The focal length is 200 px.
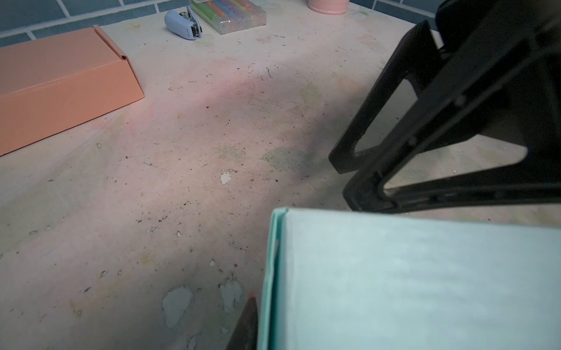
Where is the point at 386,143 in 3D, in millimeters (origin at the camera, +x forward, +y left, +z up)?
(74, -43, 17)

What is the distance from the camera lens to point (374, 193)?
3.26 inches

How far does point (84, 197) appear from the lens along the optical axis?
0.171 meters

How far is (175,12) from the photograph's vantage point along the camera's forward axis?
1.079 feet

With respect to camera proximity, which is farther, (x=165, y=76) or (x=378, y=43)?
(x=378, y=43)

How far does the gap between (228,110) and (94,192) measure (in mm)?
155

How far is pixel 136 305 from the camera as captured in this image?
0.130m

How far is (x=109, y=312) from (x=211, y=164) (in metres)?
0.128

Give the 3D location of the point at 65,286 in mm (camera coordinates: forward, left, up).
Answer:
(134, 142, -61)

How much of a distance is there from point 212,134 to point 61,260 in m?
0.155

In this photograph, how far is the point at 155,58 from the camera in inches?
11.86

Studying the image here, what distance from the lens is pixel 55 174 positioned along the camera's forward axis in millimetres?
183

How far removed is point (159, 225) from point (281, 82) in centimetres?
23.4

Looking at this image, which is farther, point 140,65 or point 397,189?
point 140,65

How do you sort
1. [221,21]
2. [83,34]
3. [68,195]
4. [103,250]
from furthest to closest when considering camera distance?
[221,21] → [83,34] → [68,195] → [103,250]

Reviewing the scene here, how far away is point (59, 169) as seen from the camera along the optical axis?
0.185m

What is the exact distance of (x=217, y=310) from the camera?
130 mm
